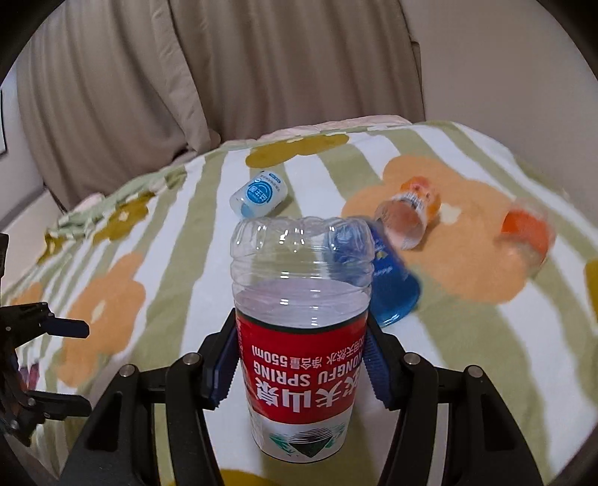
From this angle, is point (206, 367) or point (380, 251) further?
point (380, 251)

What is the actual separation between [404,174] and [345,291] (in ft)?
1.134

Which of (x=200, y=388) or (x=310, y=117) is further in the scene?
(x=310, y=117)

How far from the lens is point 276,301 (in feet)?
0.254

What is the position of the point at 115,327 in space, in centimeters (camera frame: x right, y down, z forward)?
(-25.4, 10.5, 22.1)

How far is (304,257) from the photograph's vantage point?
8.1cm

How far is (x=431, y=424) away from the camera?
4.1 centimetres

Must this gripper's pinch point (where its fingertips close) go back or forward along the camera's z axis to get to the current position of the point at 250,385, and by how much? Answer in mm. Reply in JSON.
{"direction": "back", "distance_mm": 44}

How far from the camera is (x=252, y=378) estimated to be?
8.4cm

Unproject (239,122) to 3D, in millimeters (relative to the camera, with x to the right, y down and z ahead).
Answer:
(-274, -548, 855)

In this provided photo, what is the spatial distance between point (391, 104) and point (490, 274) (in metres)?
0.972

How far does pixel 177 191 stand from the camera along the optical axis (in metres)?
0.458

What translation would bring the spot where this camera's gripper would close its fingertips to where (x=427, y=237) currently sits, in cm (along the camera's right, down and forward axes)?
(14.6, -5.2, 11.5)

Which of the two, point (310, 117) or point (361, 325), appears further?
point (310, 117)

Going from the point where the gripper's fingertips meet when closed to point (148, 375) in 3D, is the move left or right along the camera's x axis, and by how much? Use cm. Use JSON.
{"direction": "left", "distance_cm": 6.0}

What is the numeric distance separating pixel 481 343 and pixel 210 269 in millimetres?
300

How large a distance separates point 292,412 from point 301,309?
47 mm

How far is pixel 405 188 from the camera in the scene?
0.266 m

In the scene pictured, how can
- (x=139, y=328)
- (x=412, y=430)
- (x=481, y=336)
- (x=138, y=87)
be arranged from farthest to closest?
(x=138, y=87)
(x=139, y=328)
(x=481, y=336)
(x=412, y=430)

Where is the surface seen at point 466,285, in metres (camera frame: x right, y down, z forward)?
(0.158, 0.035, 0.179)

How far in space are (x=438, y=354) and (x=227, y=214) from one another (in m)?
0.347

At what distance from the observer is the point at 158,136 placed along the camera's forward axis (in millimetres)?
732

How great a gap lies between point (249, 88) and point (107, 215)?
0.734 metres

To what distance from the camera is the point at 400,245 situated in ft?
0.795

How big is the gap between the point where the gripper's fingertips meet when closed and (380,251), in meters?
0.087

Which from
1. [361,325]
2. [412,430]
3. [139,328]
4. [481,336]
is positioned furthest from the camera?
[139,328]

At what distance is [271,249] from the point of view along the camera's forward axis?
0.273ft
